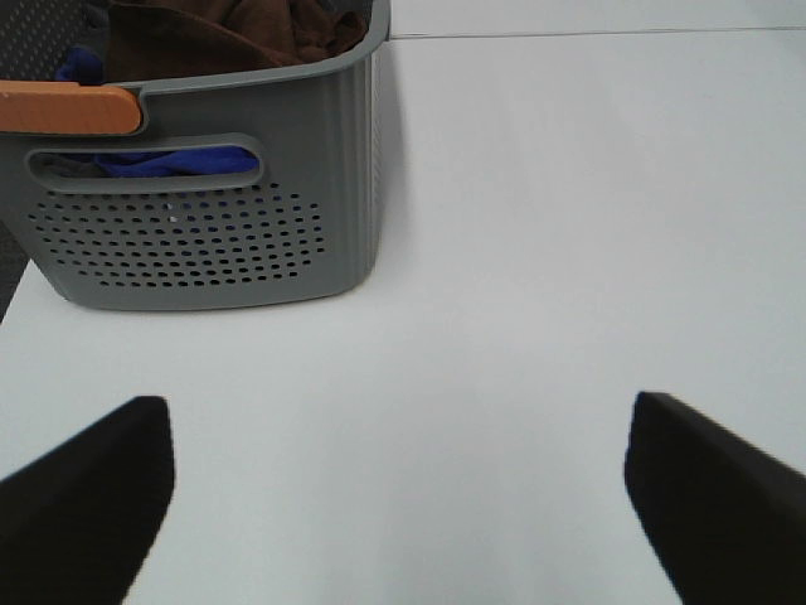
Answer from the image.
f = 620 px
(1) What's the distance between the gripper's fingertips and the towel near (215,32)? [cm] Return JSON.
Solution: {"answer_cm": 40.7}
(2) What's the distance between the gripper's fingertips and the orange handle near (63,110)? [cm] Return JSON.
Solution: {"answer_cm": 25.4}
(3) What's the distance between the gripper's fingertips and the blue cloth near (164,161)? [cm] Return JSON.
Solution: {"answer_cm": 26.0}
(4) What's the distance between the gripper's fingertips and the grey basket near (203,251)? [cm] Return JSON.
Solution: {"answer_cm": 29.7}
